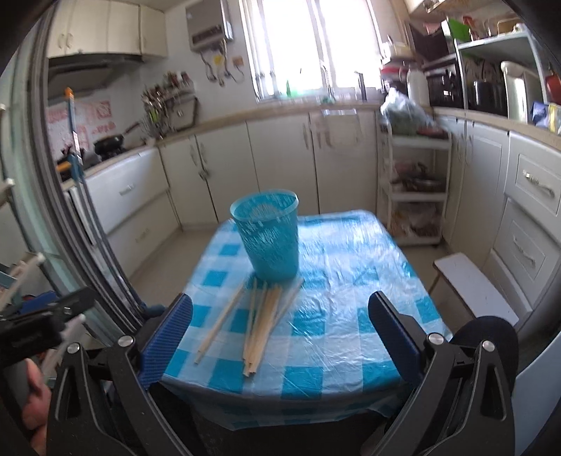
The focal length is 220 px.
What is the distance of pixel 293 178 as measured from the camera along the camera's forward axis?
124.6cm

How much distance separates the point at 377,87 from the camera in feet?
4.289

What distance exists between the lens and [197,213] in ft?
4.977

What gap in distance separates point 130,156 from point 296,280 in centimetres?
131.0

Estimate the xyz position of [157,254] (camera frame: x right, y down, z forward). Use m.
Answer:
(-0.800, 0.125, 1.243)

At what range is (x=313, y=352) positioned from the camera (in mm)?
280

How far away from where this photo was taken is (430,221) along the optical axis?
3.276ft

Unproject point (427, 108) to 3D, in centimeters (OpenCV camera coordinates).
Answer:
(86.3, -73.6, 87.5)

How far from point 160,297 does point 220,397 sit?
87.6 cm

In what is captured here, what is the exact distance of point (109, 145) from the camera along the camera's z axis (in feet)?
3.487

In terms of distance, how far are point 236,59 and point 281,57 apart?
1.223 feet

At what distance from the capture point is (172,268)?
1.115m

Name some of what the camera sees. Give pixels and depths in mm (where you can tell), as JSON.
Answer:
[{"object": "white trolley", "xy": [414, 182], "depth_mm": 937}, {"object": "white stool", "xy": [473, 284]}, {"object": "blue-and-white checked cloth", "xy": [347, 312], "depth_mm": 339}, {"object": "upright teal perforated cup", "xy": [268, 233], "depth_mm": 365}]

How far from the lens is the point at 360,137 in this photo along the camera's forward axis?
103.6 cm

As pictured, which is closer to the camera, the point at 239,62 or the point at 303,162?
the point at 303,162

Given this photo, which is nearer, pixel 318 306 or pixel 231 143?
pixel 318 306

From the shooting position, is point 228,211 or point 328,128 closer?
point 328,128

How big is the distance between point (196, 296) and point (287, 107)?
1.065 m
